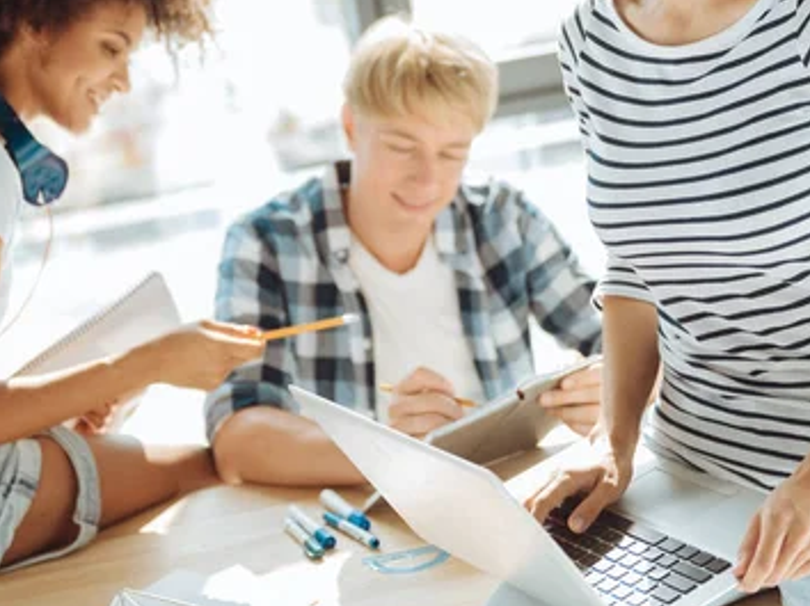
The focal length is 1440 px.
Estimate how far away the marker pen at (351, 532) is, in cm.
164.6
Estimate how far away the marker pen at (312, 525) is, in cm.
165.8
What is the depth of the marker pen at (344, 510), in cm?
170.1
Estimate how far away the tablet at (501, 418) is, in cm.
176.3
